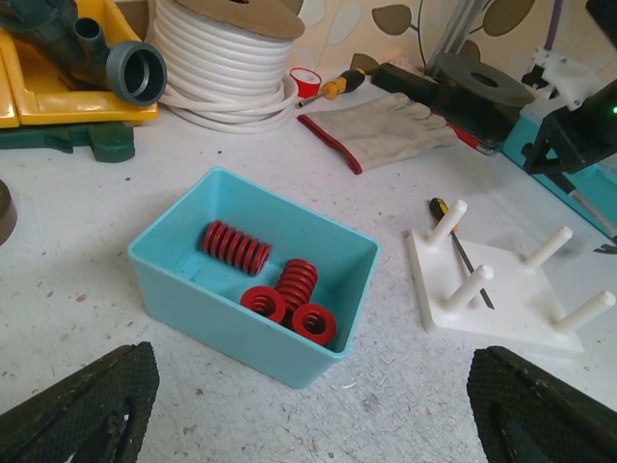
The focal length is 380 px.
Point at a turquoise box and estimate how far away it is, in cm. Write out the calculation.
Position in the image: (222, 323)
Edge pixels: (149, 227), (357, 325)
Apparent span = √((357 − 149)² + (325 − 227)²) = 230 px
Actual span ≈ 14.2 cm
Distance = focal length × actual span ÷ apparent span = 380 × 14.2 ÷ 230 = 23.5 cm
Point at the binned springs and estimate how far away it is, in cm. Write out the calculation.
Position in the image: (236, 248)
Edge pixels: (226, 263), (242, 231)
Apparent span = √((242 − 226)² + (263 − 231)²) = 36 px
Actual span ≈ 2.9 cm
Distance = focal length × actual span ÷ apparent span = 380 × 2.9 ÷ 36 = 30.6 cm
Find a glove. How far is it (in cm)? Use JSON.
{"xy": [386, 125], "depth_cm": 54.5}
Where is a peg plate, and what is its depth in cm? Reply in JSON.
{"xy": [511, 311], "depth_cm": 36.4}
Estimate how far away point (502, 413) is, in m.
0.08
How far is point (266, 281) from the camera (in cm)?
31.6
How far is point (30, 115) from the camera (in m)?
0.33
